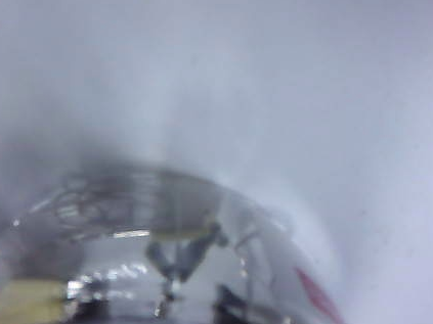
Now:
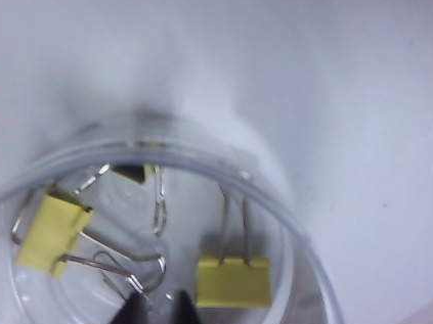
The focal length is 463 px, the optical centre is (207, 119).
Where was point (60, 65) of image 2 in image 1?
[24, 80]
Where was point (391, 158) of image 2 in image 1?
out of view
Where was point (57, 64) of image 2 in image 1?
[20, 78]
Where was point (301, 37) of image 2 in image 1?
[372, 22]
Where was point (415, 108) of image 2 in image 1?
out of view
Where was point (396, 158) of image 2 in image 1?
out of view
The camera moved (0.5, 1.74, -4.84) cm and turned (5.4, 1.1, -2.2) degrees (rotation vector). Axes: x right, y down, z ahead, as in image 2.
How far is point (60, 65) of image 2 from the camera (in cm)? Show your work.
Match in image 1: (24, 80)
Lens distortion: small
Corrected for the turn = (24, 80) rotated by (-5.4, -1.1, 2.2) degrees = (15, 116)
Parallax in y = 116 - 65 = 51 px
Pixels from centre = 116 - 119 = -3 px
Depth = (focal length * move down - pixels from centre * move ahead) / parallax = (463 * 1.74 - (-3) * (-4.84)) / 51 = (805.62 - 14.52) / 51 = 791.1 / 51 = 15.5 cm
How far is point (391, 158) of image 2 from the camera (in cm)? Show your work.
Match in image 1: out of view, so can't triangulate
Depth ≈ 16.8 cm
